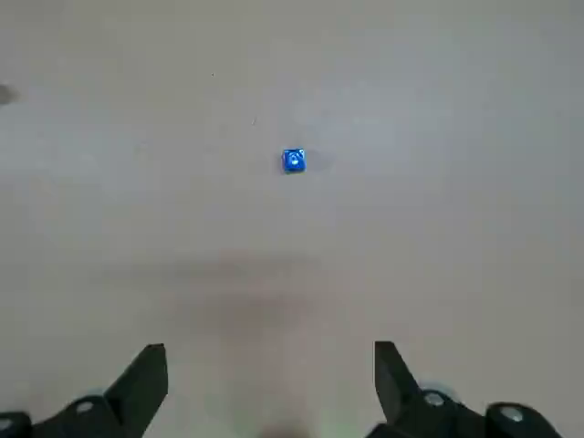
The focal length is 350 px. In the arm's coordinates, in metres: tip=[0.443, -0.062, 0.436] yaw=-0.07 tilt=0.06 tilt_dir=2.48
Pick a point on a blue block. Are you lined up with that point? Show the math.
Blue block: at (293, 157)
Going straight down, the gripper lands at: (301, 231)
Gap right in the image ≈ -0.012 m
Gap up in the image ≈ 0.120 m
Image right, in the arm's axes = (cos(yaw), sin(yaw)) = (cos(-0.07), sin(-0.07)) = (0.998, -0.070)
Image up, in the arm's axes = (-sin(yaw), cos(yaw)) = (0.070, 0.998)
Move = gap right × image right + gap up × image up = -0.012 × (0.998, -0.070) + 0.120 × (0.070, 0.998) = (-0.004, 0.121) m
Target = tip + move = (0.443, -0.062) + (-0.004, 0.121) = (0.439, 0.059) m
Length of the move = √((-0.004)² + 0.121²) = 0.121 m
Lined up (within 0.02 m)? 0.121 ≥ 0.02, so no
